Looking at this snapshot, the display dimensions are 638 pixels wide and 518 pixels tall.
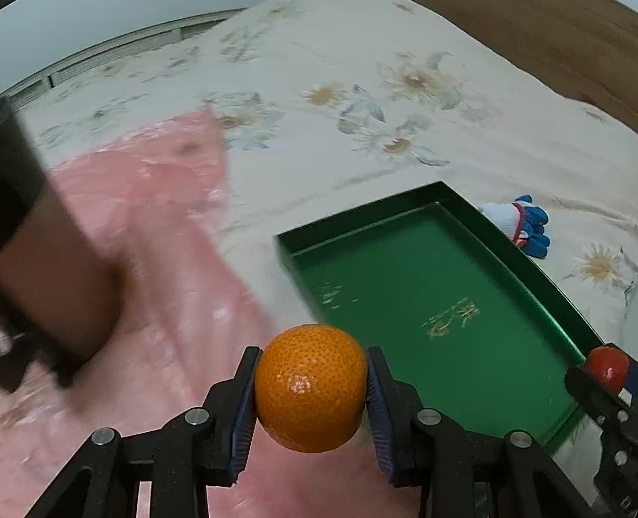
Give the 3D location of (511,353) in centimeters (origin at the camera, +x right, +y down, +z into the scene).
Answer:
(17.9, 8.5, 24.7)

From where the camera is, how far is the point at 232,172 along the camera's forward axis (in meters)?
0.408

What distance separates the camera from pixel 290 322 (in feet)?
0.903

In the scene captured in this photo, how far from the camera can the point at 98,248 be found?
0.305 m

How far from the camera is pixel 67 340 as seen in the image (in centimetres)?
21.3

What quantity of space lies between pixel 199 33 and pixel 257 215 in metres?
1.863

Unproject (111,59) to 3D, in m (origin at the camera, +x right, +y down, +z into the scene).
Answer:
(-1.177, -1.174, 1.275)

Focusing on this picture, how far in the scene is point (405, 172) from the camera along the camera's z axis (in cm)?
42.3

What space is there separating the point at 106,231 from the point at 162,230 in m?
0.122

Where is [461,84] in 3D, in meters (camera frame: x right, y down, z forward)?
(0.287, -0.354, 0.528)

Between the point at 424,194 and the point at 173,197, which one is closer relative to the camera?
the point at 173,197

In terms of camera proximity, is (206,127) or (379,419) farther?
(206,127)

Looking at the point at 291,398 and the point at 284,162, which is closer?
the point at 291,398

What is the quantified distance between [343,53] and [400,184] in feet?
1.351

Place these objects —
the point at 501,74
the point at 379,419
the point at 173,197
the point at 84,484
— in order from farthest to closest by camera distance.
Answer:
the point at 501,74, the point at 173,197, the point at 379,419, the point at 84,484

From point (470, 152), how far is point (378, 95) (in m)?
0.212

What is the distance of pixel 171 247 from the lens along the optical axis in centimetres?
25.9

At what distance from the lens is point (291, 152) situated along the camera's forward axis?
1.482 feet

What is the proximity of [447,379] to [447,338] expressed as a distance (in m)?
0.040

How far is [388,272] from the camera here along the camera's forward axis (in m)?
0.317

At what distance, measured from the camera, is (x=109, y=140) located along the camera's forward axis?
19.31 inches

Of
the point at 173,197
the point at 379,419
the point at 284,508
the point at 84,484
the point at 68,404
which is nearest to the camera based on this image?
the point at 84,484

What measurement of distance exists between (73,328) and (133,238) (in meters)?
0.110
